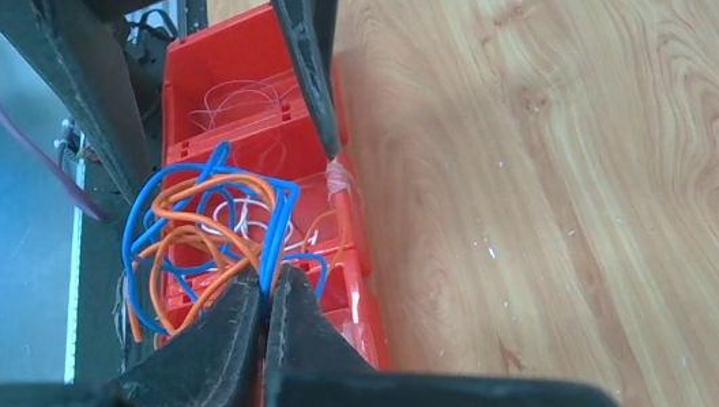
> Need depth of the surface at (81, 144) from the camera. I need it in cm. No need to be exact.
61
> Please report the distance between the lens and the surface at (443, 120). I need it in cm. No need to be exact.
48
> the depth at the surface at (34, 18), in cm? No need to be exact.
15
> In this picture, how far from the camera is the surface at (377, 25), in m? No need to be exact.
0.55
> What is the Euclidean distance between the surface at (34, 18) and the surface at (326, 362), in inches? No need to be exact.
5
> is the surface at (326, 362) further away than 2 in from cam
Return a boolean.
true
